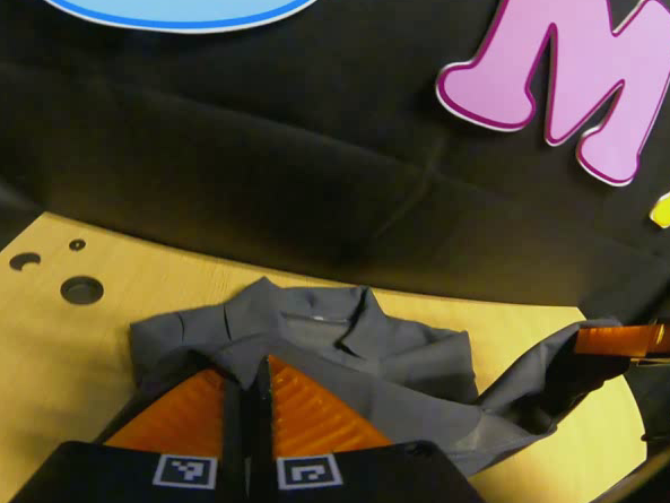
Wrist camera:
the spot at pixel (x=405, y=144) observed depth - 32.4 centimeters.
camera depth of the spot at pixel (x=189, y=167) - 33.0 centimeters.
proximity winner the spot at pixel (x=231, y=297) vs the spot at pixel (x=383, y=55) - The spot at pixel (x=383, y=55).
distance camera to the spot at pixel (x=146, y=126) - 28.0 centimeters.
